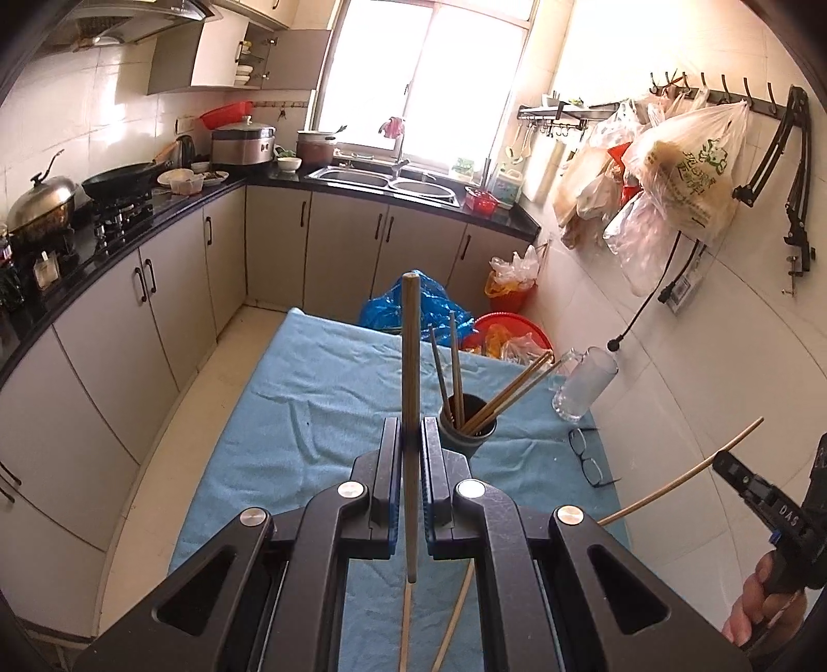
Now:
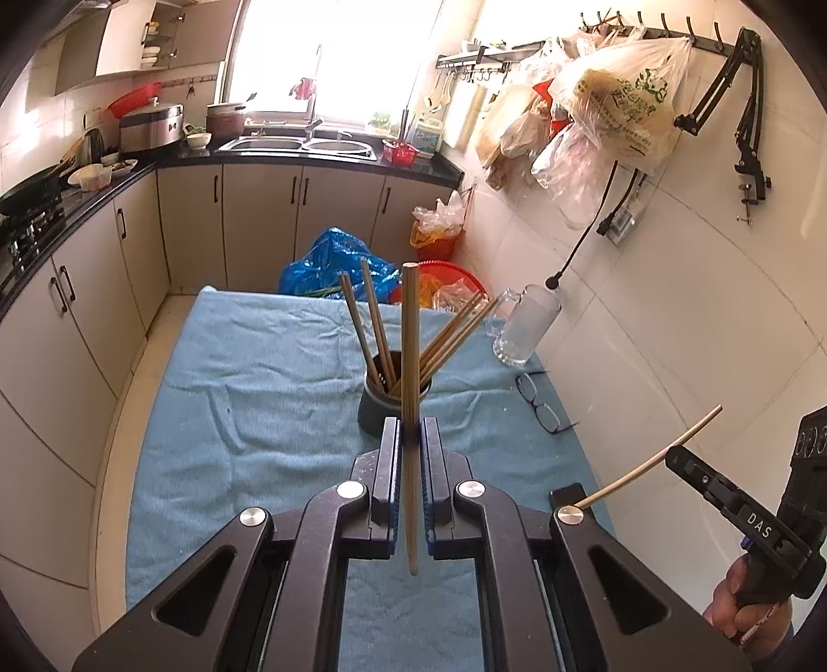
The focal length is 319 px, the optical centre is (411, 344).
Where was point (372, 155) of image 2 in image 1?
[455, 201]
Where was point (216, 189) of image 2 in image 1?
[303, 215]
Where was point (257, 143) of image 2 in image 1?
[344, 175]
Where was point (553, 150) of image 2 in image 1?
[624, 217]
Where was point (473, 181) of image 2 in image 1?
[548, 237]
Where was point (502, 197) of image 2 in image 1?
[575, 256]
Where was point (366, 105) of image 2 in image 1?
[451, 150]
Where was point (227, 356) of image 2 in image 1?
[312, 376]
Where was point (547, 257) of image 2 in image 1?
[611, 319]
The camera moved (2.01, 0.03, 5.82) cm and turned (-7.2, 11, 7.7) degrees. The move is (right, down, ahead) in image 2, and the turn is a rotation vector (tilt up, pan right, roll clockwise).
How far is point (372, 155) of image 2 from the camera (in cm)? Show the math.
Match in image 1: (455, 201)
Lens distortion: too large to triangulate
Depth ≈ 130.8 cm
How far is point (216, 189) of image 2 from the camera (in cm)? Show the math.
Match in image 1: (303, 215)
Lens distortion: too large to triangulate
Depth ≈ 109.7 cm
